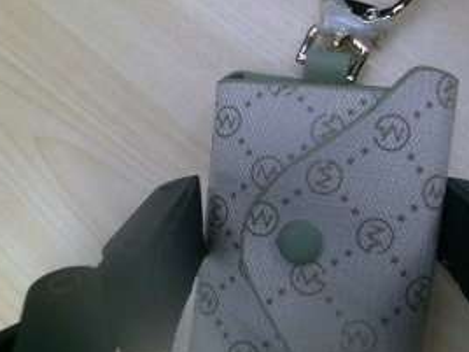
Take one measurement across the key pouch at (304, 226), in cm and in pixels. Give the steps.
True size ≈ 5.7 cm
Edge pixels: (207, 216), (435, 241)
Size in pixels = sqrt((435 - 207)^2 + (241 - 216)^2) = 229 px
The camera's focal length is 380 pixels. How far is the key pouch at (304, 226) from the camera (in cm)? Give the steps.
Depth = focal length * true size / size in pixels = 380 * 5.7 / 229 = 9.5 cm
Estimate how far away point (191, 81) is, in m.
0.12
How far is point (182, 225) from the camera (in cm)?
7.9
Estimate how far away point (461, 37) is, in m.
0.11
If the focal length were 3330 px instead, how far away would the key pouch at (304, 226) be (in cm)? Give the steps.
Depth = focal length * true size / size in pixels = 3330 * 5.7 / 229 = 82.9 cm
